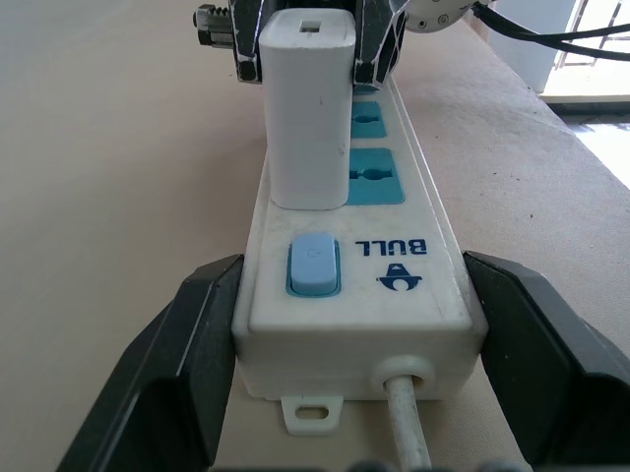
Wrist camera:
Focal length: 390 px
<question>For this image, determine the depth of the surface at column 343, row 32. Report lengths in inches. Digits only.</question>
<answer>3.6</answer>
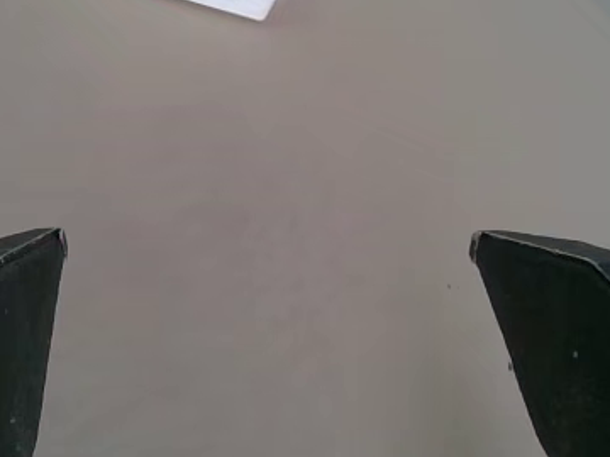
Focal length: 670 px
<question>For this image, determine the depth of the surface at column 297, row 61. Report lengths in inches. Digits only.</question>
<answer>10.0</answer>
